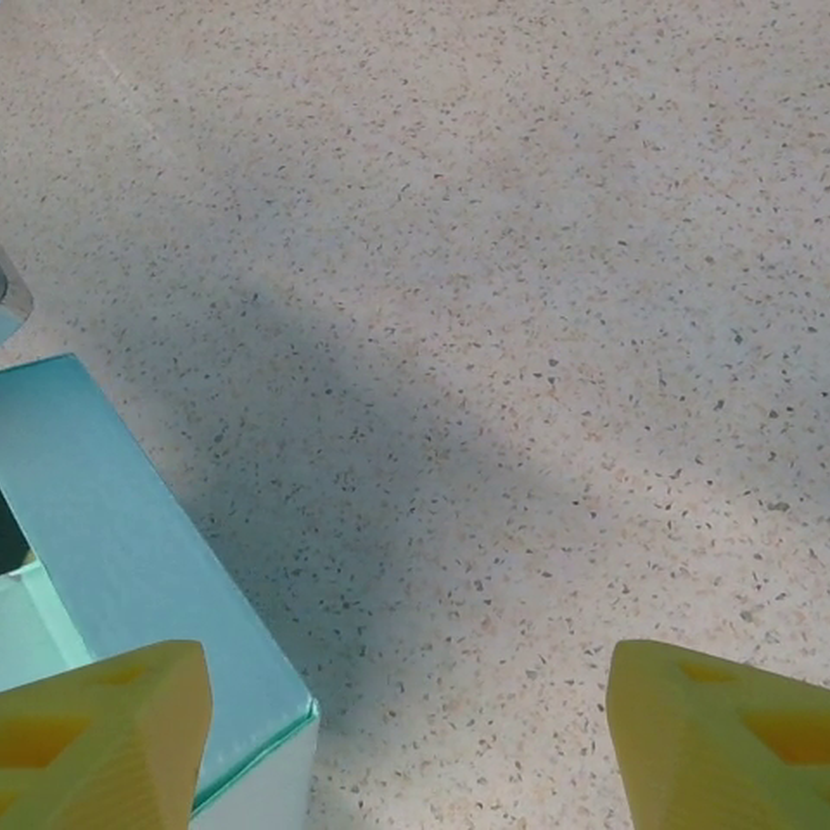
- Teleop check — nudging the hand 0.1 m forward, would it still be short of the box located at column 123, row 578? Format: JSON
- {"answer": false}
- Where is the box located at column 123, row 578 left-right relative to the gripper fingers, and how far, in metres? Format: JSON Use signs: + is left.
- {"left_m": 0.072}
